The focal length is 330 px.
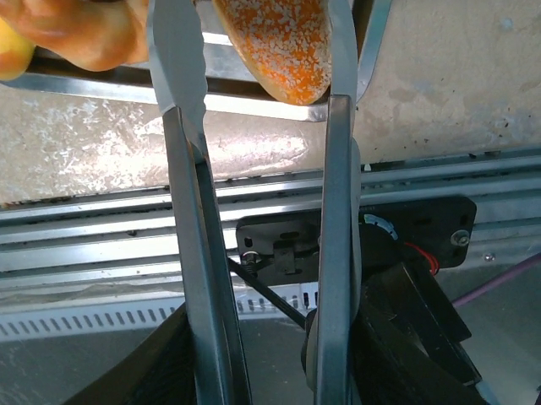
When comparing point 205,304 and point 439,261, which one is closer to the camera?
point 205,304

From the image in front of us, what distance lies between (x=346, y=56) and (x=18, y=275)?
342mm

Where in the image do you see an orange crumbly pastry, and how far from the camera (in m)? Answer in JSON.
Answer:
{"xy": [279, 43], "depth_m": 0.171}

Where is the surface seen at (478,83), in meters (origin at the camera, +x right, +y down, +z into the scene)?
(0.145, -0.082, 0.230)

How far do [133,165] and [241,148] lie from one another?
84mm

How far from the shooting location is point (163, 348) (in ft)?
0.214

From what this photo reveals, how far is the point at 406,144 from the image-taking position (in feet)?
0.822

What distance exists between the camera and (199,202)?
0.291ft

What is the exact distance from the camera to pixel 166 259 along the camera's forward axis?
299mm

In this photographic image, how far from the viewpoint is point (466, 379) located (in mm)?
138

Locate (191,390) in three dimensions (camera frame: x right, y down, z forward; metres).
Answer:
(-0.019, 0.046, 0.080)

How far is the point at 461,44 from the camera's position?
0.711 feet

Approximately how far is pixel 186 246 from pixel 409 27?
0.685ft

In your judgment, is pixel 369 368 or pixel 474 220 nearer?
pixel 369 368

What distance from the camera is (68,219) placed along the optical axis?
28.0 cm

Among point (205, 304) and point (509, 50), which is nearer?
point (205, 304)

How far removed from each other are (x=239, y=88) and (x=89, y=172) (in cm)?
13.4

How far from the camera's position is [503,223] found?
29.0cm
